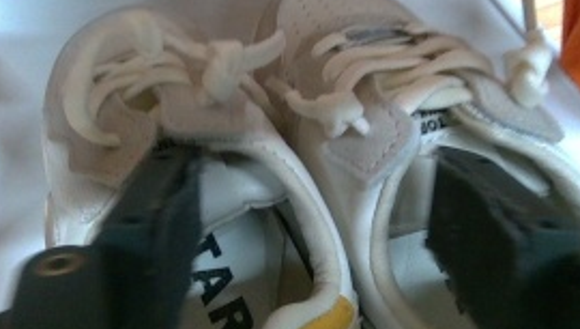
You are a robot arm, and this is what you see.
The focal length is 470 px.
Would you say point [87, 63] or the white tray seen at [18, 16] is farther from the camera?
the white tray seen at [18, 16]
Is point [525, 168] at a shallower depth than point [215, 29]?
yes
Check which of point [480, 29] and point [263, 162] is farther from the camera.
point [480, 29]
How far from the camera would you say point [271, 142] is?
9.4 cm
Depth to point [447, 203], please.
9.2 cm
